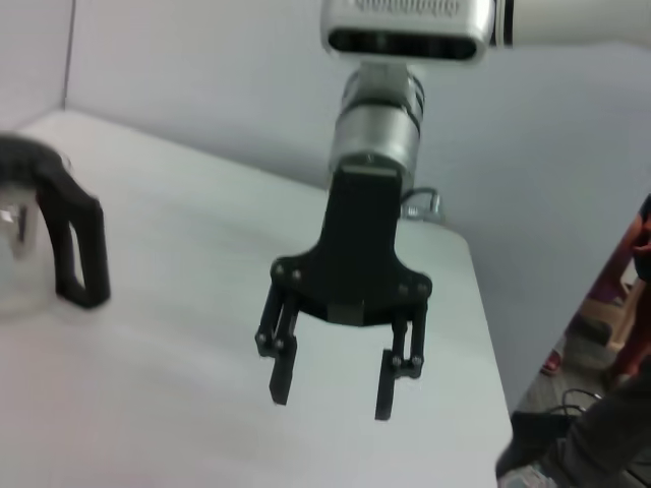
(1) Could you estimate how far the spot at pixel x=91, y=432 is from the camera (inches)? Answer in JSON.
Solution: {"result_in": 16}
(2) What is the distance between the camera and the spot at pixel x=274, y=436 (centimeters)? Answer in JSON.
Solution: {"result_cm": 45}
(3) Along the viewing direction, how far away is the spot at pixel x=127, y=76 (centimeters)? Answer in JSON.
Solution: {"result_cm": 81}
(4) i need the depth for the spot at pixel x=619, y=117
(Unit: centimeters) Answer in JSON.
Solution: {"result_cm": 77}
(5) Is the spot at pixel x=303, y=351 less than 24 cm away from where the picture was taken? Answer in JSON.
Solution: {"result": false}
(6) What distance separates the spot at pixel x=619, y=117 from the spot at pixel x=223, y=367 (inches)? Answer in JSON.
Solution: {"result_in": 23}
